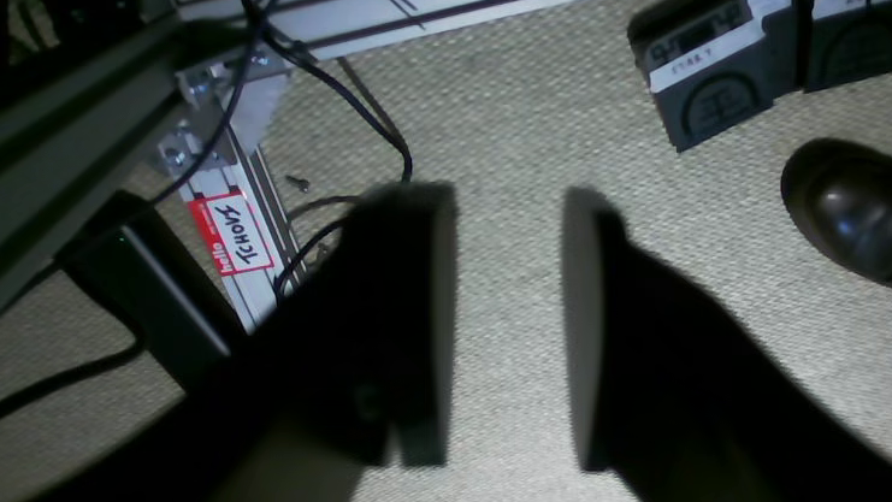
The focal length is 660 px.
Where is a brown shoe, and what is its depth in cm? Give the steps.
Location: (862, 213)
Opposite edges: (843, 266), (890, 157)
Size in the image = √((890 - 843)² + (266 - 157)²) = 119 px
Actual size ≈ 11.5 cm
Depth = focal length · actual size / size in the image = 660 · 11.5 / 119 = 63.8 cm
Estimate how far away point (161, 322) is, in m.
0.614
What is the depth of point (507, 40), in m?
0.596
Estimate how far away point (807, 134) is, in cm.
65.7
